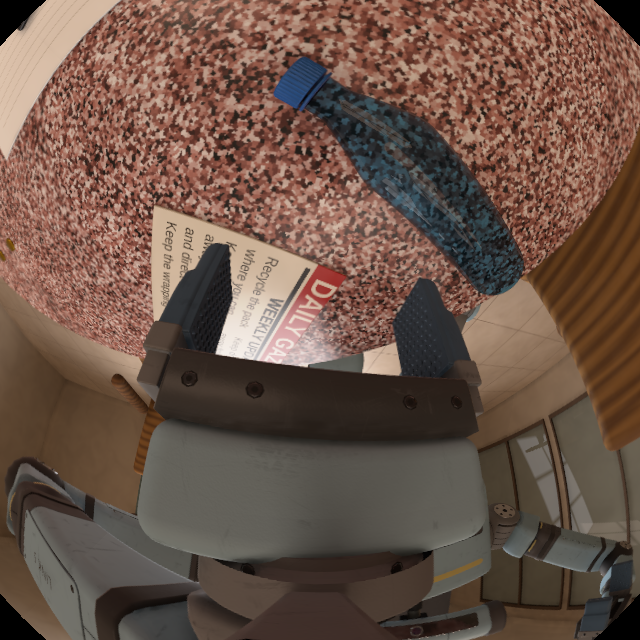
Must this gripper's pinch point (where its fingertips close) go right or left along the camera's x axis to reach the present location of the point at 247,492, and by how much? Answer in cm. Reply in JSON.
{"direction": "left", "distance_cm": 1.6}

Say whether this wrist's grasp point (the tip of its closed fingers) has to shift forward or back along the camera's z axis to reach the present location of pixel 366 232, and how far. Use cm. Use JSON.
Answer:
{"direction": "forward", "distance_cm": 10.1}

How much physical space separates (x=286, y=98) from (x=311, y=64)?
1.07 inches

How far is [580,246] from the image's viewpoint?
0.35 meters

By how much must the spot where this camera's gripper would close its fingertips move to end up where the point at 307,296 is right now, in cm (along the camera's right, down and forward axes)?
(-1.5, -1.0, 16.5)

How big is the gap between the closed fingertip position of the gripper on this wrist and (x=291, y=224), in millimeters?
124

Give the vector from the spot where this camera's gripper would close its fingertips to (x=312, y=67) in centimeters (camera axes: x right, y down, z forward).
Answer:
(-0.5, -12.8, -3.6)

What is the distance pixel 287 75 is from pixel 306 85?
1.3 centimetres

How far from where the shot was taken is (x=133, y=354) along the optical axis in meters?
0.43

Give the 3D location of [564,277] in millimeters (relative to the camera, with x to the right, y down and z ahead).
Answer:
(591, -103, 404)

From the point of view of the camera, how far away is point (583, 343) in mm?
338

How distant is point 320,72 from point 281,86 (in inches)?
0.96

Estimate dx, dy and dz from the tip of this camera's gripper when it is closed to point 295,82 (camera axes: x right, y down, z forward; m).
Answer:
(-0.015, -0.117, -0.032)

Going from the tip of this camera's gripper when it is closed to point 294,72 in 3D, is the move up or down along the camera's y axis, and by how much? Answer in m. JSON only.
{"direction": "up", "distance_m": 0.122}

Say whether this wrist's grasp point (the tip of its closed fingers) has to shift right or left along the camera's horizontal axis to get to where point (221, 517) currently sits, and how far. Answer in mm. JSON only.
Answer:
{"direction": "left", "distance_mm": 21}

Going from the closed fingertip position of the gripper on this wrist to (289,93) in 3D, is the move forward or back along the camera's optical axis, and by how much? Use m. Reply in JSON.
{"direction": "back", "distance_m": 0.025}

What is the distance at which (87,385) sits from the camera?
112.69 inches

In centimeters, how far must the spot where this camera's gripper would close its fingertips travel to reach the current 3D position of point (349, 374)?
6.9

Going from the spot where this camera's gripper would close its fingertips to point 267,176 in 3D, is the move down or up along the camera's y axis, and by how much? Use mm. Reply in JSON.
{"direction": "up", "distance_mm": 105}

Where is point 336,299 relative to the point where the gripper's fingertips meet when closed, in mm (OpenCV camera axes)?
(19, -7, 172)
